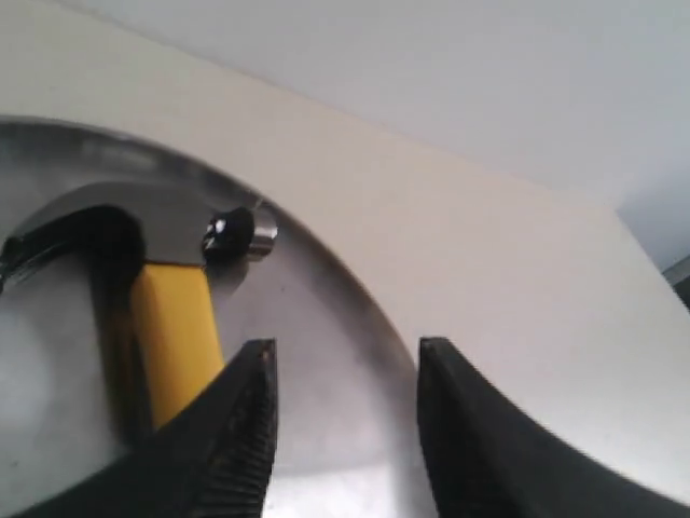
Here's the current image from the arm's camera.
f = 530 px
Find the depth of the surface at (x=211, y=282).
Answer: It's 219 mm away.
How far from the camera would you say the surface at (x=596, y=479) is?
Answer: 66 mm from the camera.
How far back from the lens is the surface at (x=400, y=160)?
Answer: It's about 432 mm away.
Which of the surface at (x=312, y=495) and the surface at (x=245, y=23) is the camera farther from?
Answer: My answer is the surface at (x=245, y=23).
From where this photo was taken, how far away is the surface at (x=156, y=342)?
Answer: 172 mm.
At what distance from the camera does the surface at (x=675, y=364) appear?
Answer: The camera is 538 mm from the surface at (x=675, y=364).
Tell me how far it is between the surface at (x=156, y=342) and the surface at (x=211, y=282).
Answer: About 49 mm.
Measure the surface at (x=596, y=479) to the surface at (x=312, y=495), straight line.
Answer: roughly 140 mm
